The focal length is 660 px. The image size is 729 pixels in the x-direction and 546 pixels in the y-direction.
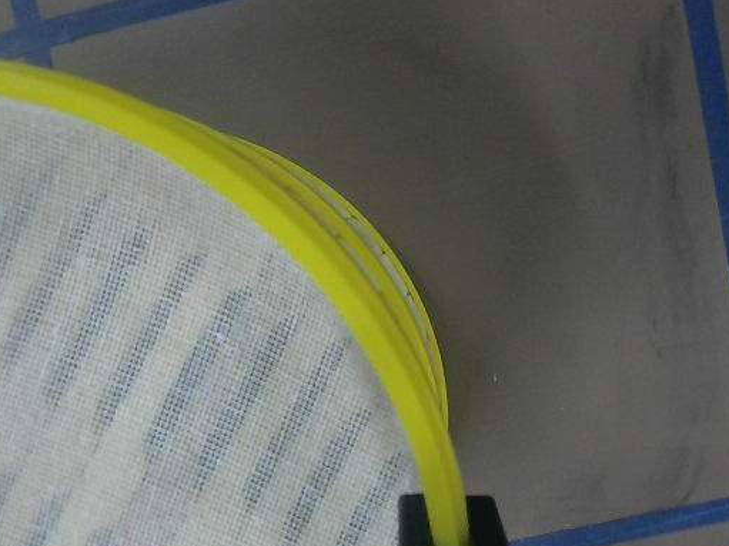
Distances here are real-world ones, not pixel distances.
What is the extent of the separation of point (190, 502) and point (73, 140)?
0.096 metres

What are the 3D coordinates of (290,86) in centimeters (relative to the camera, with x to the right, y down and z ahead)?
(-2.7, -6.9, 24.8)

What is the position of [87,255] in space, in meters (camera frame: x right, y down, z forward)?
(-0.068, -0.004, 0.167)

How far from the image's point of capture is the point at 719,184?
23.8 cm

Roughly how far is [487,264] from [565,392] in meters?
0.059

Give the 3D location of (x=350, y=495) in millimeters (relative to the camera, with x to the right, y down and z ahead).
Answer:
(-4, 57, 167)

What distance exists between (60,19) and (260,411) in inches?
6.96

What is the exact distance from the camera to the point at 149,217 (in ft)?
0.527

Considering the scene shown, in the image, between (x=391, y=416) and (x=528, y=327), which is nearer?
(x=391, y=416)

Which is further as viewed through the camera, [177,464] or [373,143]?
[373,143]

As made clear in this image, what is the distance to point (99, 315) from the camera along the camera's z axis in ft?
0.560

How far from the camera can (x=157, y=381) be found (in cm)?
17.3

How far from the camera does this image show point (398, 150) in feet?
0.810

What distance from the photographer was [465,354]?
0.252 meters

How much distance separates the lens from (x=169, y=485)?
17.6 cm

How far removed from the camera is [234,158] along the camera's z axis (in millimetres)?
132

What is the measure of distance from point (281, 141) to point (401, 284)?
7.1cm

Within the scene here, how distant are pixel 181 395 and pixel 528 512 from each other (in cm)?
15.4

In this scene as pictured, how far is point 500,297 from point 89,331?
0.144 m

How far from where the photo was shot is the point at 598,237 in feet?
0.799

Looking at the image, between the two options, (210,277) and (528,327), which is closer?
(210,277)
